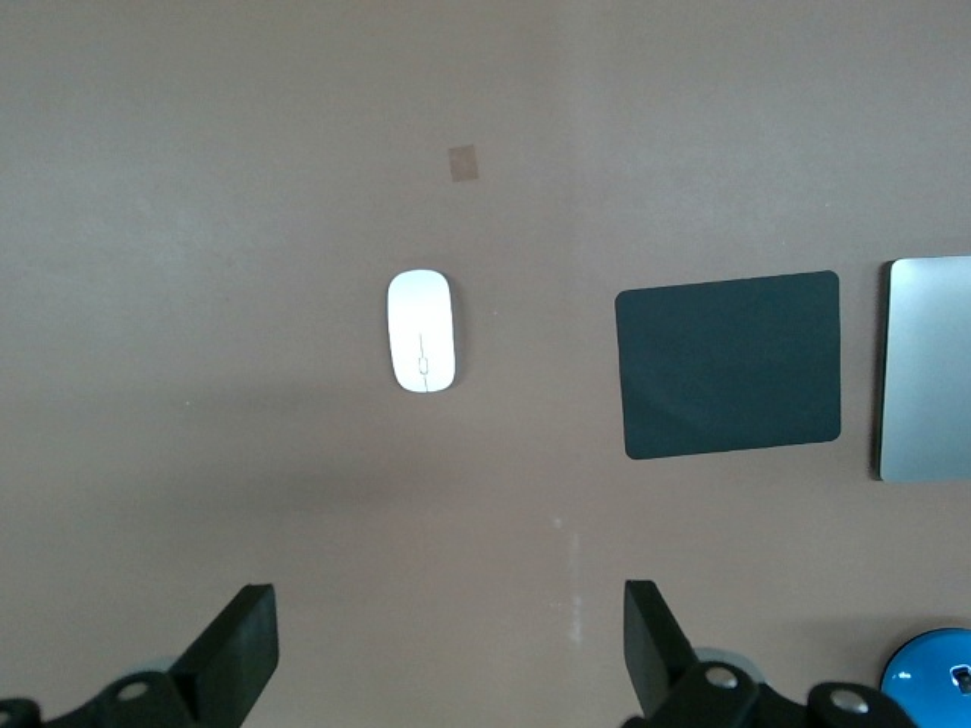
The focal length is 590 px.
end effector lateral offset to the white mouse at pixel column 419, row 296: left 5.5 cm
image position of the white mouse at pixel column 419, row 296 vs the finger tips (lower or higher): higher
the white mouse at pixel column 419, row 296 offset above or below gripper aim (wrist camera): up 9.7 cm
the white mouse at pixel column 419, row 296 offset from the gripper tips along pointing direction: 38.2 cm
